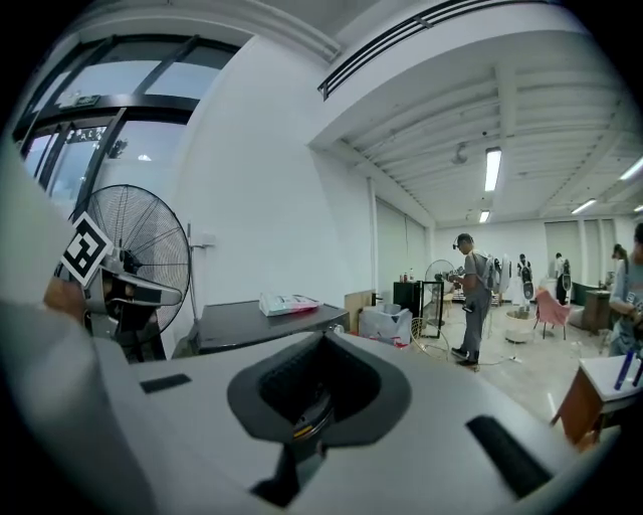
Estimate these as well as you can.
Query: What is the distance between pixel (x=272, y=157) and pixel (x=407, y=295), measured point to point, in metres?
Result: Around 2.67m.
Query: Find the distance between pixel (x=312, y=121) and pixel (x=364, y=296). Use metres.
Result: Around 2.28m.
Query: If I'm looking through this camera, how far away is pixel (x=416, y=185), in metres?
Result: Around 2.71m.
Query: What distance separates pixel (x=329, y=268) from the camera, in metres?
Result: Around 1.63m.
Query: Tell me: pixel (x=278, y=146) or pixel (x=407, y=295), which is nearer the camera?
Result: Pixel (x=278, y=146).
